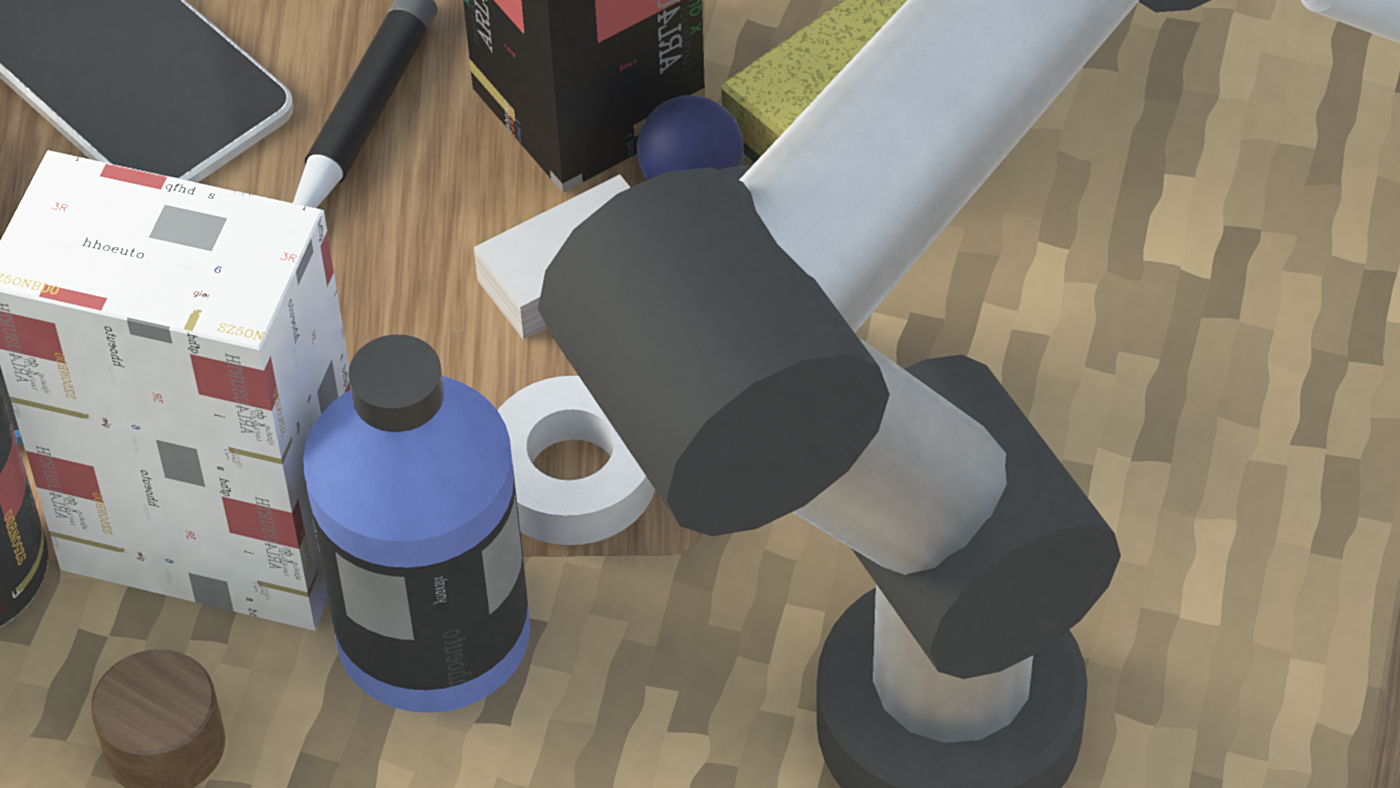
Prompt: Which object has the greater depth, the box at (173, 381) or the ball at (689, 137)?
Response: The ball

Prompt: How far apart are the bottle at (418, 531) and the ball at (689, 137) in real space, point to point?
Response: 0.25m

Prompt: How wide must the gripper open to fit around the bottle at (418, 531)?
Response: 0.07m

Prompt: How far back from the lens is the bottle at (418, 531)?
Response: 1.18m

